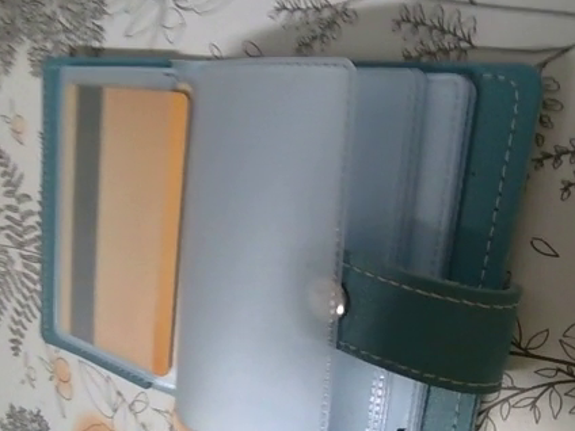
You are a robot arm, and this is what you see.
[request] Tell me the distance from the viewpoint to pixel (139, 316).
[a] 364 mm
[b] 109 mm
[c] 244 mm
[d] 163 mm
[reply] d
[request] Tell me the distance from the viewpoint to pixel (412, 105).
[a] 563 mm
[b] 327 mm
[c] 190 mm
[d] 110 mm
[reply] d
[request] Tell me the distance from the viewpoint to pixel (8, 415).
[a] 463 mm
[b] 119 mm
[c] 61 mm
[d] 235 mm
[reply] d
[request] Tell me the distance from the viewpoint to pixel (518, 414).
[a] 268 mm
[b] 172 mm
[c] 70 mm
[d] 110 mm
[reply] d
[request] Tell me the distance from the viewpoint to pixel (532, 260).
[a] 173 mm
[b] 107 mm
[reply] b
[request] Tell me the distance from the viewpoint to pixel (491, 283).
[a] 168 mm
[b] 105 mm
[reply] b
